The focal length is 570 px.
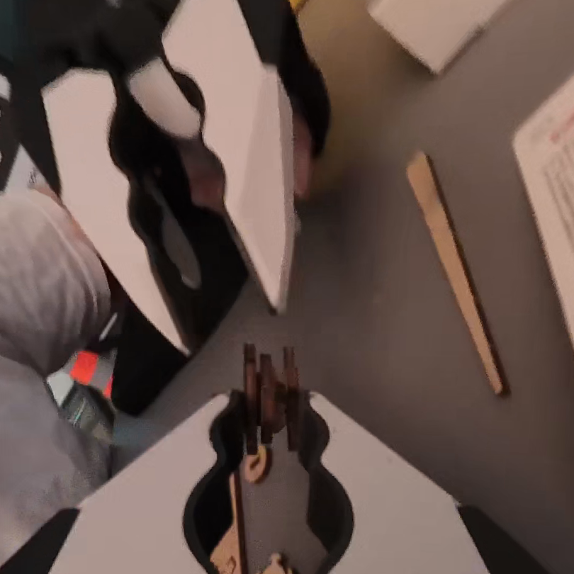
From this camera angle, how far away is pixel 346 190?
25.6cm

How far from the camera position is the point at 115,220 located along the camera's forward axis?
17.0 cm

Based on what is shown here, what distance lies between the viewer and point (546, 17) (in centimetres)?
19.4

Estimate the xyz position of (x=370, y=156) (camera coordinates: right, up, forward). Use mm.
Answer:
(33, 46, 251)

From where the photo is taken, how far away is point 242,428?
128mm

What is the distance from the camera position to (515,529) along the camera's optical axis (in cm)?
11.4

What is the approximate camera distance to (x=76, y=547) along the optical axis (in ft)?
0.256

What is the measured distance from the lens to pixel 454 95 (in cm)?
21.7

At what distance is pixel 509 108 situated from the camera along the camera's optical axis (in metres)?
0.189

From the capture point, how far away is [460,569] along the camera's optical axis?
7.5 centimetres
